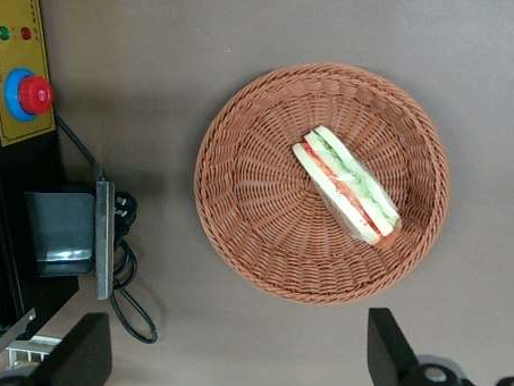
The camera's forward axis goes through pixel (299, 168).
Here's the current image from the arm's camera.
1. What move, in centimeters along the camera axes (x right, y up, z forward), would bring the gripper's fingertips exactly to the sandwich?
(8.2, 1.0, 28.2)
